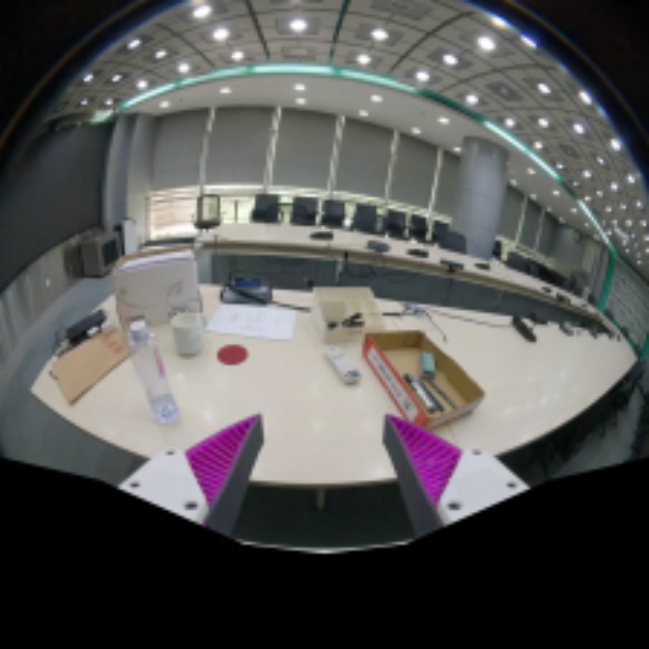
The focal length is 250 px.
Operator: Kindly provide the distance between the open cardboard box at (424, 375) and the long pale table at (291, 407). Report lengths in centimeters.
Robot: 39.5 cm.
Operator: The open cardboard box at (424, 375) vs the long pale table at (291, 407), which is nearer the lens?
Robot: The long pale table.
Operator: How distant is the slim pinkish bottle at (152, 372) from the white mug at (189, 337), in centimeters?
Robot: 24.7 cm.
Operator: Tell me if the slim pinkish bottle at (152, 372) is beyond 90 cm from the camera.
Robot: No.
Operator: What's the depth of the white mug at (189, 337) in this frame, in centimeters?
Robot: 61.8 cm.
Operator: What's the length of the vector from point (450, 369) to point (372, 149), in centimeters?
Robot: 560.5 cm.
